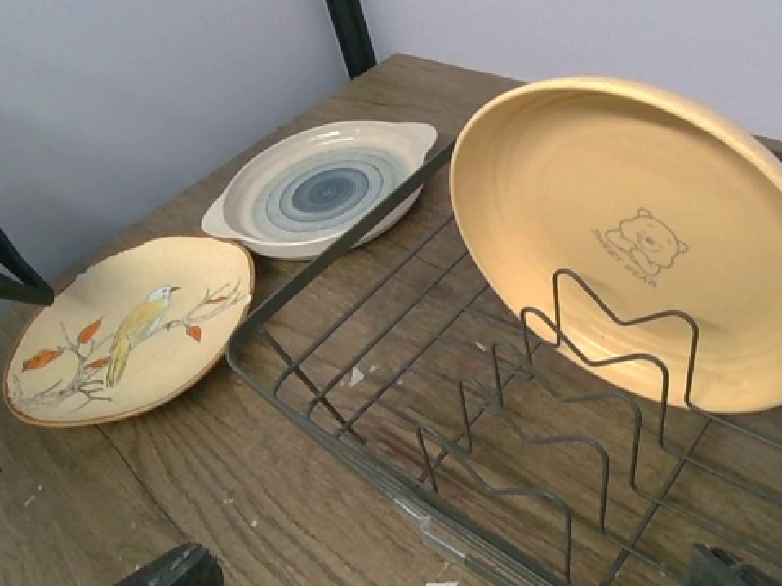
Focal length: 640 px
Would a gripper entering from the left border of the photo reach the dish rack at (x=570, y=488) sooner than one entering from the right border? Answer: No.
Scanning sideways across the image, starting from which edge, left or right, would the dish rack at (x=570, y=488) turn up sooner? Answer: Right.
